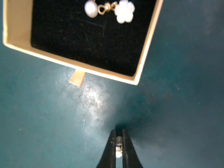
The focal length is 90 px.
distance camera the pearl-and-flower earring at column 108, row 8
Around 8.2cm.

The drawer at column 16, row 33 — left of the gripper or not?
yes

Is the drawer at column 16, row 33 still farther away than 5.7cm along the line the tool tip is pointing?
no

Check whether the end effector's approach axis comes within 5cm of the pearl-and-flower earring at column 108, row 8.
no

